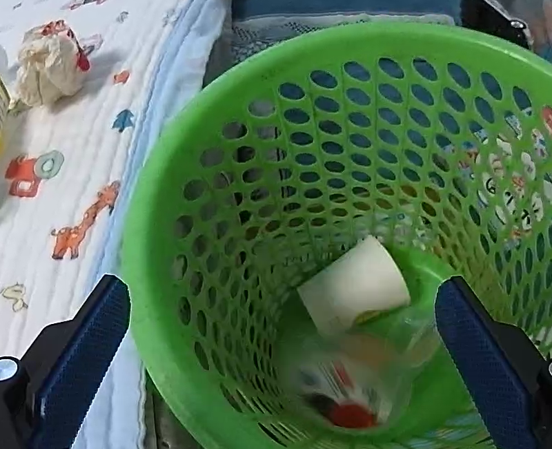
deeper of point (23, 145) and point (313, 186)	point (313, 186)
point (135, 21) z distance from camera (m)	0.291
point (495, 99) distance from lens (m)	0.245
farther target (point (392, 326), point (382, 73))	point (392, 326)
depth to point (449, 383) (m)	0.340
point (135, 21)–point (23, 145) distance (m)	0.134
